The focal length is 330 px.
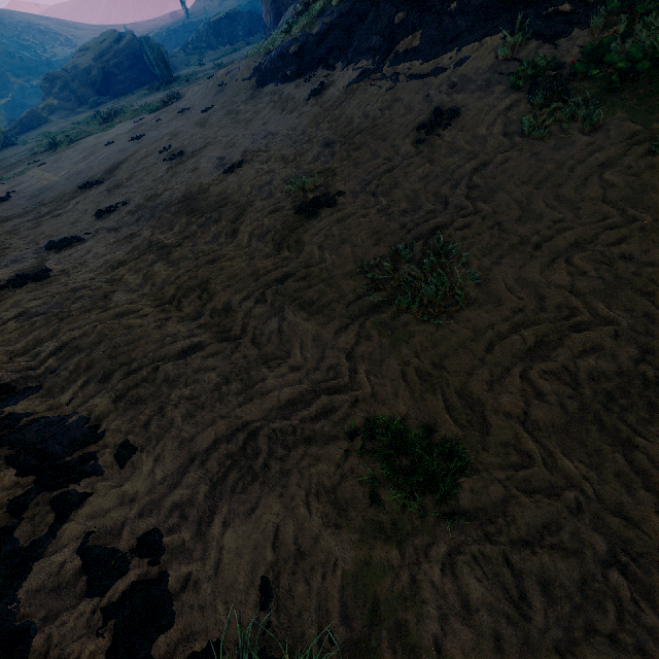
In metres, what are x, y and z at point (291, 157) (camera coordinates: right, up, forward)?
(-0.81, 3.70, 7.07)

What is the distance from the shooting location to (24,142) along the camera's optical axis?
90.4ft

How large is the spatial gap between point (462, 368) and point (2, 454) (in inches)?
134

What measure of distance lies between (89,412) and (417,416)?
8.49ft

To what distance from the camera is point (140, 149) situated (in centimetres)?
1203

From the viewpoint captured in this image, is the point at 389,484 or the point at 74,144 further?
the point at 74,144

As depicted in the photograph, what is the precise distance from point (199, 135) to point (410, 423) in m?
12.4

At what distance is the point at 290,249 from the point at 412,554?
12.2ft

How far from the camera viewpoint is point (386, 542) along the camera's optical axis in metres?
1.70

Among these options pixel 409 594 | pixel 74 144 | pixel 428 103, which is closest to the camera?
pixel 409 594

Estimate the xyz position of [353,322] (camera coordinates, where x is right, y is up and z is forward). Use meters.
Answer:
(0.24, 0.07, 3.23)

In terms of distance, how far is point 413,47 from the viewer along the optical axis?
23.6 feet

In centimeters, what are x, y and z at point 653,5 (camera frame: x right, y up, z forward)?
(420, 420, 427)

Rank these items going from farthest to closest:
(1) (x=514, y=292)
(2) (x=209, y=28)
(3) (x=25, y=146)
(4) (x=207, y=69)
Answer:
(2) (x=209, y=28) → (4) (x=207, y=69) → (3) (x=25, y=146) → (1) (x=514, y=292)

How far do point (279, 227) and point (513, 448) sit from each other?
13.9ft

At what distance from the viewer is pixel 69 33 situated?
7400 centimetres

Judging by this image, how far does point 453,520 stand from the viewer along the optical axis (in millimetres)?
1774

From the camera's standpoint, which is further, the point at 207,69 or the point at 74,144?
the point at 207,69

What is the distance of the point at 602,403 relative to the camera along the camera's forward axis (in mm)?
2145

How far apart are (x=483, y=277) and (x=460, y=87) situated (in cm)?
473

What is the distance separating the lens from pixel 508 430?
211cm

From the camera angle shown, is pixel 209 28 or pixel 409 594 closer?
pixel 409 594

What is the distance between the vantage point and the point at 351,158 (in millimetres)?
6070
